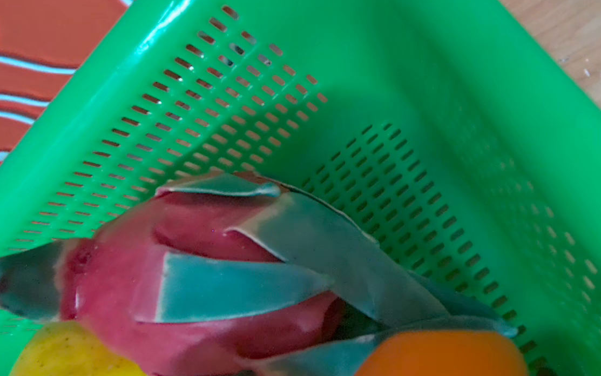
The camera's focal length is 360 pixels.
Operator: Who's farther from the camera here, point 579,93 or point 148,308?
[a] point 148,308
[b] point 579,93
Robot: [a]
Operator: From where this photo was taken, how far away is point 192,332?
[a] 20.0 centimetres
[b] 12.9 centimetres
[c] 8.3 centimetres
Robot: [b]
Operator: Estimate the camera's range to point 58,133.
[a] 5.7 centimetres
[b] 32.5 centimetres
[c] 10.2 centimetres
[d] 18.2 centimetres
Robot: [d]
Operator: What's the depth to point 435,20?
[a] 8.4 centimetres
[b] 16.8 centimetres
Robot: [a]
Operator: What's the range from the camera to point 4,146?
[a] 33.9 centimetres
[b] 19.7 centimetres
Robot: [a]
